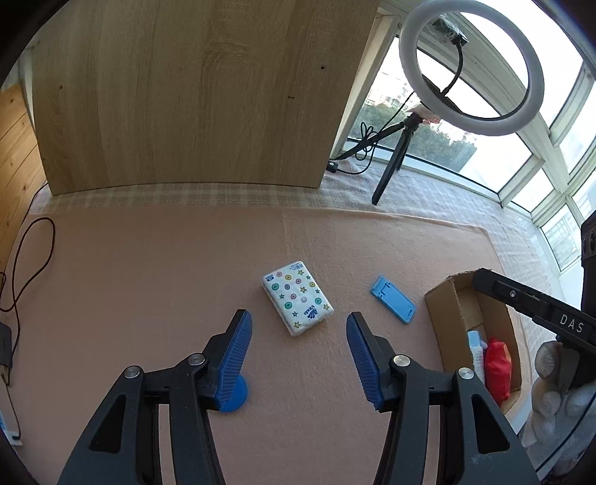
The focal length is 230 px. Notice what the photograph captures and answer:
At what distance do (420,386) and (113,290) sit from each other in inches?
12.34

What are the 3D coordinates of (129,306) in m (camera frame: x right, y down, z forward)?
(-0.202, 0.061, 0.213)

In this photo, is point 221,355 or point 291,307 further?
point 291,307

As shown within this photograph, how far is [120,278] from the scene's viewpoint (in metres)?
0.225

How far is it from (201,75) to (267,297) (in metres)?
0.303

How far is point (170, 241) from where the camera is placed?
0.272 metres

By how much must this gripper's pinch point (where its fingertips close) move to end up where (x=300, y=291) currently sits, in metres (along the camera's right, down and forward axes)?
(0.001, 0.006, 0.122)

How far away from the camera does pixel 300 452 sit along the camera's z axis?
0.180 meters

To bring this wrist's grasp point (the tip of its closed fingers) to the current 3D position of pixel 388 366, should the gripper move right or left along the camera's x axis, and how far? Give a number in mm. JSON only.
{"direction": "right", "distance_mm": 33}

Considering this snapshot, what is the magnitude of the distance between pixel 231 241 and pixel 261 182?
12.6cm

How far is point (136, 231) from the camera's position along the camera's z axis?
0.864ft

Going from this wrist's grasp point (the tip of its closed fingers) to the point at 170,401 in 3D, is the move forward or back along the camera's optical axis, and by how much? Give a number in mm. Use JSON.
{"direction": "back", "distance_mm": 80}

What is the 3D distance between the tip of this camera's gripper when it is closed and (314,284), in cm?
13.4

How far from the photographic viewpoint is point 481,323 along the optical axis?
0.329m

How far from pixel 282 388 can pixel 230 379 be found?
0.569 feet

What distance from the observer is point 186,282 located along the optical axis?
25.0cm

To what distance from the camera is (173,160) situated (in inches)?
11.57

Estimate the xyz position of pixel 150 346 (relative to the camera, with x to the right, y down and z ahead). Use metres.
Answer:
(-0.165, 0.101, 0.200)

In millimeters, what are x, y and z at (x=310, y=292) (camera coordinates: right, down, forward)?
(13, 42, 256)

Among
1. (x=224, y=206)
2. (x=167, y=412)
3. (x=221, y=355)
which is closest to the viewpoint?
(x=221, y=355)

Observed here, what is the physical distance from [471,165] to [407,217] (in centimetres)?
48.5

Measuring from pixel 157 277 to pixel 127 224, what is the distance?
0.351 ft

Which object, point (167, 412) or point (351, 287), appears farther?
point (351, 287)

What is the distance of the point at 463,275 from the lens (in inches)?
11.78

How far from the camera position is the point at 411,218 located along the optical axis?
0.423 m

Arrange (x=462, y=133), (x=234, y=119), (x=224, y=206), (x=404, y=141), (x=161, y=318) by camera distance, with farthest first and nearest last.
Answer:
(x=462, y=133) > (x=404, y=141) > (x=224, y=206) > (x=234, y=119) > (x=161, y=318)

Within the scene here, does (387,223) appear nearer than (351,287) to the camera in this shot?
No
